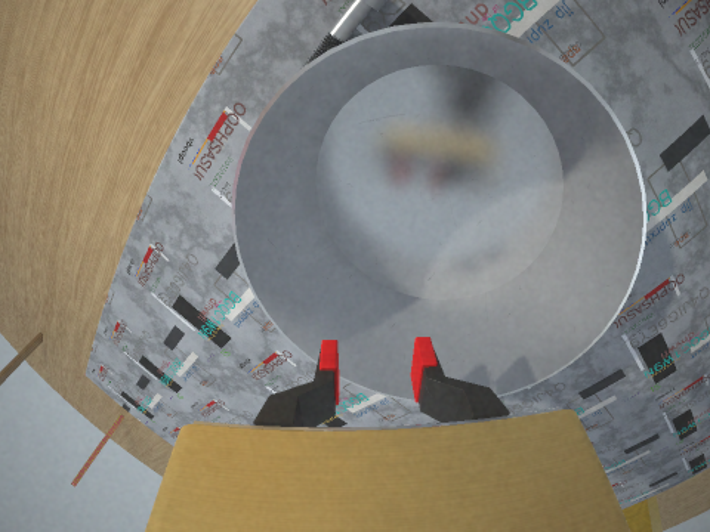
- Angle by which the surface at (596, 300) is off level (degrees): 87°
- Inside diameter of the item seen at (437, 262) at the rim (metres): 0.191 m
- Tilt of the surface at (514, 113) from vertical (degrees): 90°
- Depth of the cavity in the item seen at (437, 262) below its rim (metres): 0.082 m
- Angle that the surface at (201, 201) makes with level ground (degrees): 0°
